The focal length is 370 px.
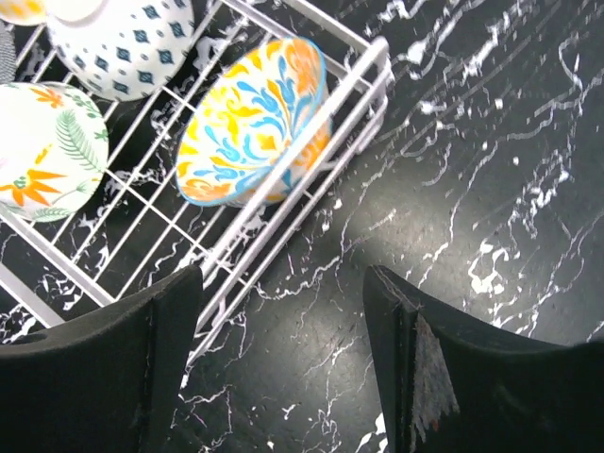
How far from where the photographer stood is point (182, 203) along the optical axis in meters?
0.343

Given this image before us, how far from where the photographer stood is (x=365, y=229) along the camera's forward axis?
0.314 m

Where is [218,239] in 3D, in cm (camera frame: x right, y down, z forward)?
(-7.6, 0.8, 33.6)

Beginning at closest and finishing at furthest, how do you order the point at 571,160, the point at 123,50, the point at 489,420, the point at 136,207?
the point at 489,420, the point at 123,50, the point at 571,160, the point at 136,207

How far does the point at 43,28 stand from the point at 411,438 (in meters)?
0.452

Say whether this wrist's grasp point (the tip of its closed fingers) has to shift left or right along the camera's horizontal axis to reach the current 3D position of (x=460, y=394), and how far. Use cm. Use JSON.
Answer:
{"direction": "right", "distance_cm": 3.6}

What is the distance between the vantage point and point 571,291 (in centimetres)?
28.5

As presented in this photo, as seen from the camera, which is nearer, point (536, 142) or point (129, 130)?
point (536, 142)

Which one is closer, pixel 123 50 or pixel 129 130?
pixel 123 50

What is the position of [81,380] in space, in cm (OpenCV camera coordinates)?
(-3.8, 2.6, 6.4)

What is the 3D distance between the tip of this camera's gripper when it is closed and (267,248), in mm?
180

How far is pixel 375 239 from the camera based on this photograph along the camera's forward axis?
12.30 inches

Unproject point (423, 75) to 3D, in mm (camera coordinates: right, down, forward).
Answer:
(101, -129, 309)

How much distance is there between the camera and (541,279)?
0.289 meters

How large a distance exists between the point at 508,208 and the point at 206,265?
242 millimetres

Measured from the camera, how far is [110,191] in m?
0.356

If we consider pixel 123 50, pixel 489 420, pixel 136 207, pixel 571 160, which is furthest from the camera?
pixel 136 207

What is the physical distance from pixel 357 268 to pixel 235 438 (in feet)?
0.613

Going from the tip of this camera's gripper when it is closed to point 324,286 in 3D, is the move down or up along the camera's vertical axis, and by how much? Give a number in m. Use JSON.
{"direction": "down", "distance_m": 0.032}

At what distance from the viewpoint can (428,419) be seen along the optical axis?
0.267 feet

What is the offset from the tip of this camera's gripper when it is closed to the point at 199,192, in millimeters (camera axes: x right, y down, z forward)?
(-57, -40, 84)

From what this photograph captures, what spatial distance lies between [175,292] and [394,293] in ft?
0.217

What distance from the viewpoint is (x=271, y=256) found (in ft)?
1.063

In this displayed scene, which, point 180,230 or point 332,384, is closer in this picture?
point 332,384

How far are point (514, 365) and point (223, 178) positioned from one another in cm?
23.6

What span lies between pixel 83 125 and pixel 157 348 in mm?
261

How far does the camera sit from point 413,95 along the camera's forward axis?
31.0cm
